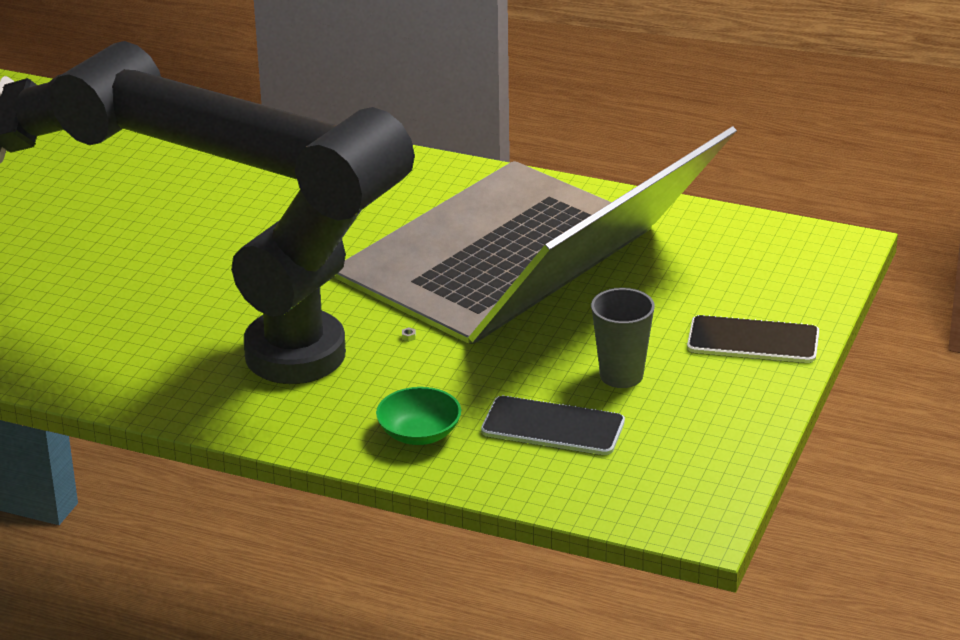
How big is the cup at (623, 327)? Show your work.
Physical size ~ 11.4 cm
Endpoints: (623, 288), (623, 387)
Size in pixels = 387 - 288 = 99 px
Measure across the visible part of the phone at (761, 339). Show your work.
Physical size ~ 15.1 cm
Endpoints: (690, 333), (817, 344)
Size in pixels = sqrt((817 - 690)**2 + (344 - 333)**2) = 127 px
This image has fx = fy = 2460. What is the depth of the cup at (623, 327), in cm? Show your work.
Distance = focal length * physical size / size in pixels = 2460 * 11.4 / 99 = 283.3 cm
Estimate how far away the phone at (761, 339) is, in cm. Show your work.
Distance = focal length * physical size / size in pixels = 2460 * 15.1 / 127 = 292.5 cm
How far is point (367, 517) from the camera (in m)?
3.866
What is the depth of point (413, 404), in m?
2.801
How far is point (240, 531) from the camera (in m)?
3.842
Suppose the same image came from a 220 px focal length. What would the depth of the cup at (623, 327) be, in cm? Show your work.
Distance = focal length * physical size / size in pixels = 220 * 11.4 / 99 = 25.3 cm
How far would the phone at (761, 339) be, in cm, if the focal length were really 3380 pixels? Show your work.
Distance = focal length * physical size / size in pixels = 3380 * 15.1 / 127 = 401.9 cm
